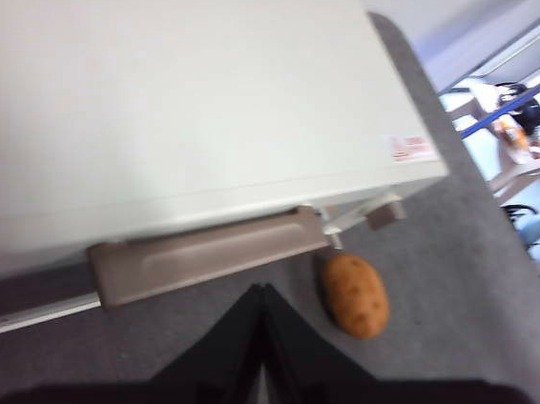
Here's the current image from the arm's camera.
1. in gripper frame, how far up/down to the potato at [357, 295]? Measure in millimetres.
The up/down move of the end effector in its own frame that lines it up with the potato at [357, 295] is 169 millimetres down.
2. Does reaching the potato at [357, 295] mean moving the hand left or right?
Should be right.
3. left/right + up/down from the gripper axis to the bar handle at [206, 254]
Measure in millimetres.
Go 27 millimetres to the left and 22 millimetres down.
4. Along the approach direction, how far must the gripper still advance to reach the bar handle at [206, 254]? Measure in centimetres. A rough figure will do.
8 centimetres forward.
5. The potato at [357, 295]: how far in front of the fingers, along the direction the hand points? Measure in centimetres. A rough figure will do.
29 centimetres forward.
